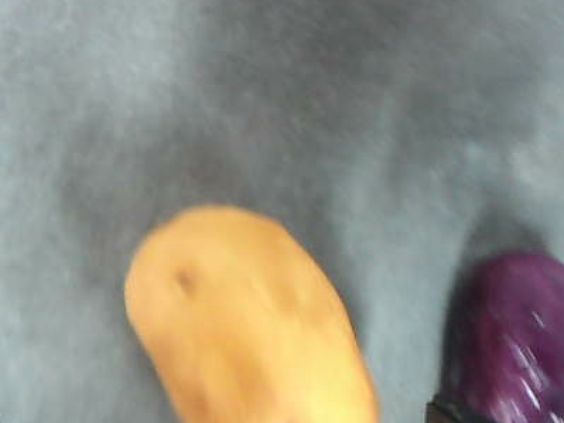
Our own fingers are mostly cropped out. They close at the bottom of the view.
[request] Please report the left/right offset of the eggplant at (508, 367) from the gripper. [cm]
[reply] Roughly 9.5 centimetres to the right for the eggplant at (508, 367).
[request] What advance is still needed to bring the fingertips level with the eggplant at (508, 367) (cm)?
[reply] Looks like 7.1 centimetres.
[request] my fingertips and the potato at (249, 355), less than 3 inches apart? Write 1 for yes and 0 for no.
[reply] 1
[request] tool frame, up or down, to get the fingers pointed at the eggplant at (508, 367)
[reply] In the gripper's own frame, pointing straight at the eggplant at (508, 367) requires the gripper to move down.
